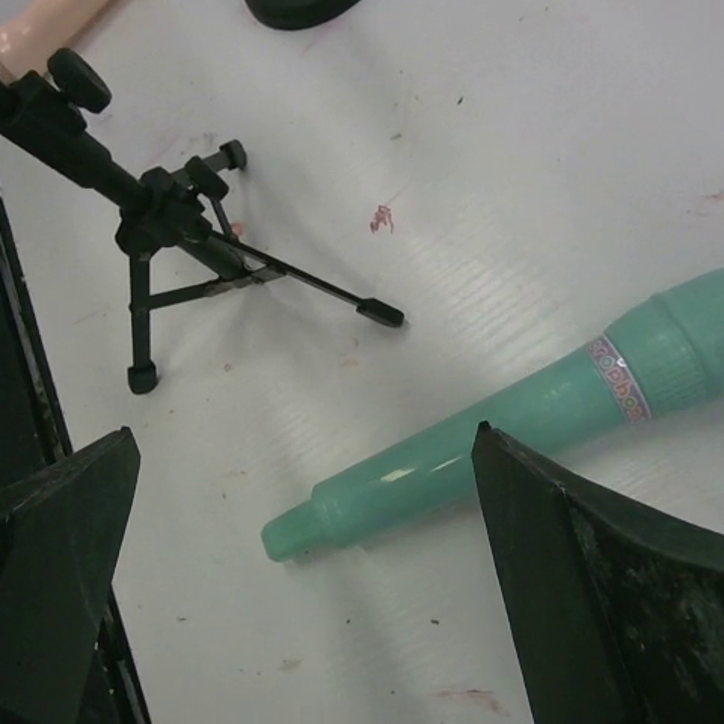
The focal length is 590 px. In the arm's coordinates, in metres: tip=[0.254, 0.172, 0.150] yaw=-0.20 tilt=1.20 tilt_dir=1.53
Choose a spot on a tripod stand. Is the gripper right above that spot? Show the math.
Tripod stand: at (33, 112)
Spot straight below the gripper: (413, 483)
Offset right in the image ≈ -0.088 m
Offset up in the image ≈ 0.111 m
Image right, in the arm's axes = (cos(yaw), sin(yaw)) = (cos(-0.20), sin(-0.20)) = (0.980, -0.199)
Image up, in the arm's axes = (-sin(yaw), cos(yaw)) = (0.199, 0.980)
Move = offset right × image right + offset up × image up = -0.088 × (0.980, -0.199) + 0.111 × (0.199, 0.980) = (-0.064, 0.126) m
New position = tip + move = (0.254, 0.172) + (-0.064, 0.126) = (0.190, 0.298) m
Distance to move = √((-0.064)² + 0.126²) = 0.141 m
Lined up (within 0.02 m)? 0.141 ≥ 0.02, so no
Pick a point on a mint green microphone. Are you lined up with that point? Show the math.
Mint green microphone: at (708, 335)
Spot straight below the gripper: (413, 483)
Offset right in the image ≈ 0.112 m
Offset up in the image ≈ 0.045 m
Image right, in the arm's axes = (cos(yaw), sin(yaw)) = (cos(-0.20), sin(-0.20)) = (0.980, -0.199)
Image up, in the arm's axes = (-sin(yaw), cos(yaw)) = (0.199, 0.980)
Move = offset right × image right + offset up × image up = 0.112 × (0.980, -0.199) + 0.045 × (0.199, 0.980) = (0.119, 0.022) m
New position = tip + move = (0.254, 0.172) + (0.119, 0.022) = (0.373, 0.194) m
Distance to move = √(0.119² + 0.022²) = 0.121 m
Lined up (within 0.02 m)? 0.121 ≥ 0.02, so no
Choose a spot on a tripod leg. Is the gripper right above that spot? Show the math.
Tripod leg: at (141, 376)
Spot straight below the gripper: (413, 483)
Offset right in the image ≈ -0.160 m
Offset up in the image ≈ 0.069 m
Image right, in the arm's axes = (cos(yaw), sin(yaw)) = (cos(-0.20), sin(-0.20)) = (0.980, -0.199)
Image up, in the arm's axes = (-sin(yaw), cos(yaw)) = (0.199, 0.980)
Move = offset right × image right + offset up × image up = -0.160 × (0.980, -0.199) + 0.069 × (0.199, 0.980) = (-0.143, 0.099) m
New position = tip + move = (0.254, 0.172) + (-0.143, 0.099) = (0.111, 0.271) m
Distance to move = √((-0.143)² + 0.099²) = 0.174 m
Lined up (within 0.02 m)? 0.174 ≥ 0.02, so no
